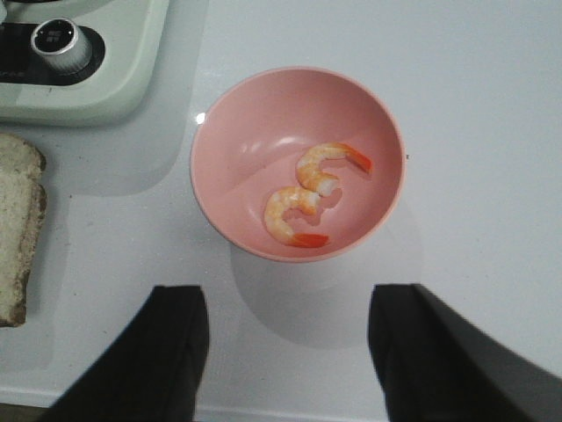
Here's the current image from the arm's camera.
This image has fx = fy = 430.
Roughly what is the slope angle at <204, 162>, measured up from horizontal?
63°
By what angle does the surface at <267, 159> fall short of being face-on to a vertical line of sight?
21°
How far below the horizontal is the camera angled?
70°
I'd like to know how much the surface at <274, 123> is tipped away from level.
60°
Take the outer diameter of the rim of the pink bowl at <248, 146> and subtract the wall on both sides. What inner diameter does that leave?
12.9 centimetres
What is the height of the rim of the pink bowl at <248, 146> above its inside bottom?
5.1 centimetres
